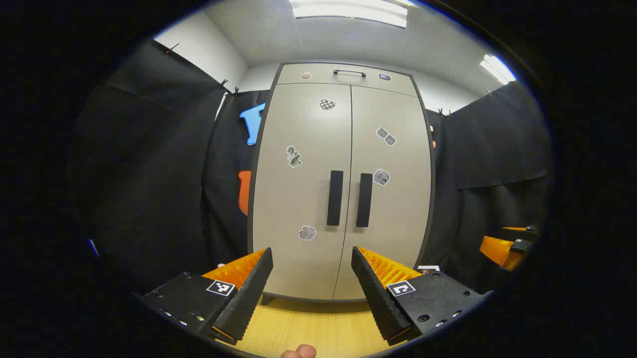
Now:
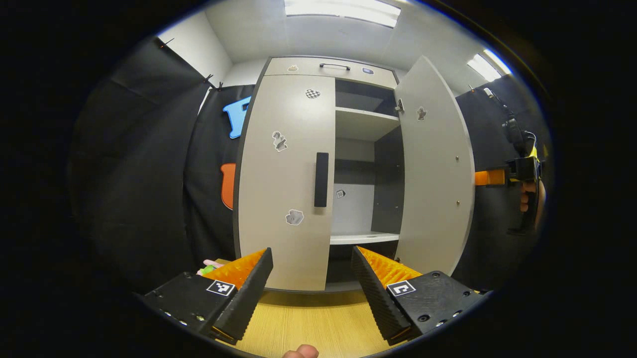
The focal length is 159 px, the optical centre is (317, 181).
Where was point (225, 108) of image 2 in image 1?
[241, 114]
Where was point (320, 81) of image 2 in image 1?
[334, 90]
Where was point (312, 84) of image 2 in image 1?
[326, 93]
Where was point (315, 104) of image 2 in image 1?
[330, 115]
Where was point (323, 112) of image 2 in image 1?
[338, 124]
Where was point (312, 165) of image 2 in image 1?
[327, 183]
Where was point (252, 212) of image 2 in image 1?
[266, 226]
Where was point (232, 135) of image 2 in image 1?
[249, 142]
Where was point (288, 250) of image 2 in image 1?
[299, 261]
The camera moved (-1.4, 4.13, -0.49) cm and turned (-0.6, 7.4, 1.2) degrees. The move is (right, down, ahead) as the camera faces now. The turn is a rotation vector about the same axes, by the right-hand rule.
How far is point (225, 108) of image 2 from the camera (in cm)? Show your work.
Match in image 1: (241, 114)
Lens distortion: too large to triangulate
Estimated depth ~ 83.2 cm
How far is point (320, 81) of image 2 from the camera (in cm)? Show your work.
Match in image 1: (334, 90)
Lens distortion: too large to triangulate
Estimated depth ~ 41.4 cm
